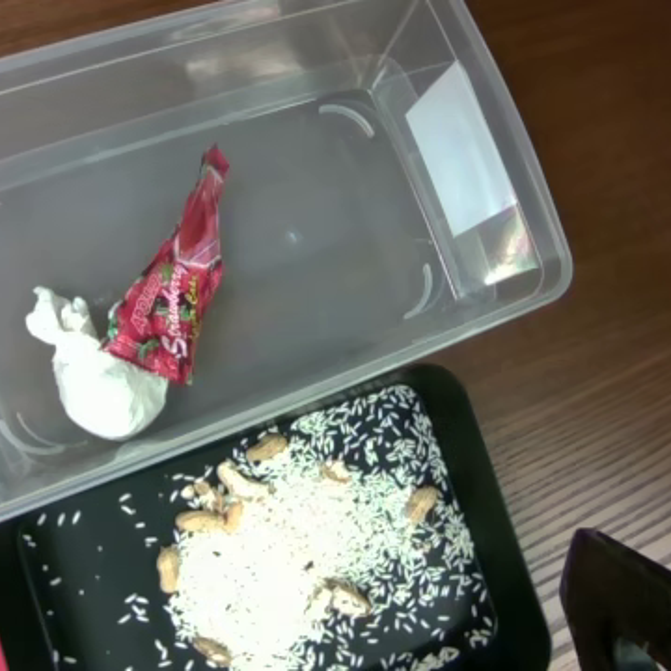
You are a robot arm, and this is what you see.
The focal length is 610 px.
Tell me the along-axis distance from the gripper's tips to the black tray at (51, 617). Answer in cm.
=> 15.5
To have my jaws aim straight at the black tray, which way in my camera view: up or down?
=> down
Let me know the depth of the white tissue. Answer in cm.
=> 30.5
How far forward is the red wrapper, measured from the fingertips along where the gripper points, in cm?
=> 22.8
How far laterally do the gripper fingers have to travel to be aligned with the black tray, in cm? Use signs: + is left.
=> +11.8
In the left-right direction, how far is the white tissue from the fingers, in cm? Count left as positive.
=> +8.2
